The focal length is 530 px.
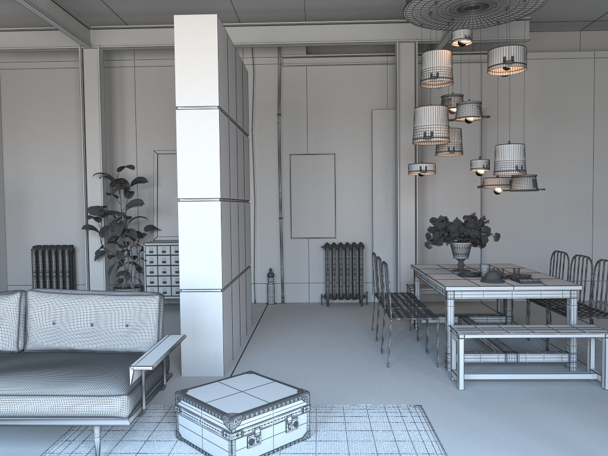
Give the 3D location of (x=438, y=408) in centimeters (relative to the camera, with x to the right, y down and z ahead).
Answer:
(102, 136, 398)

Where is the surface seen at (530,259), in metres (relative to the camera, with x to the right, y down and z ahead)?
(3.55, 0.49, 8.26)

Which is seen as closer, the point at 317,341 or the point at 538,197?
the point at 317,341

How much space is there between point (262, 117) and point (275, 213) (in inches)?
59.7

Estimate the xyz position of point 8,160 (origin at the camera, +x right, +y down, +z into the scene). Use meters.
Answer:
(-4.74, -1.09, 8.43)

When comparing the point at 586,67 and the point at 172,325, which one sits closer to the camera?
the point at 172,325

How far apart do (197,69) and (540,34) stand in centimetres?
640

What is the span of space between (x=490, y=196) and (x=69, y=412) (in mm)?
6889

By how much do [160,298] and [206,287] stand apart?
0.94m

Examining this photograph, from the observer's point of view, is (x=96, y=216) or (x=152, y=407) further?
(x=96, y=216)

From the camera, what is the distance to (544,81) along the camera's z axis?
8140mm

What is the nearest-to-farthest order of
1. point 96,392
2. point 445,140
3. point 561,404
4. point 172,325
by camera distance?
point 96,392
point 561,404
point 445,140
point 172,325

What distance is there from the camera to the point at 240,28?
7602mm

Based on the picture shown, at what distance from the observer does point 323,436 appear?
11.5ft

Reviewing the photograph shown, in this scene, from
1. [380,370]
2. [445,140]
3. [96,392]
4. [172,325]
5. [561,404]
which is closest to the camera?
[96,392]

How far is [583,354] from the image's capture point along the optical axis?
5.34m

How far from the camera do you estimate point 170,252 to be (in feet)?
25.4

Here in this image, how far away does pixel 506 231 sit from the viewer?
826cm

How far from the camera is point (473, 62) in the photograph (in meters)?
8.12

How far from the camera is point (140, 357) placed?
334 cm

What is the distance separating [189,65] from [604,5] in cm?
618

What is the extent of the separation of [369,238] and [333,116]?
78.3 inches

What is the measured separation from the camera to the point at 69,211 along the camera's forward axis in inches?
332
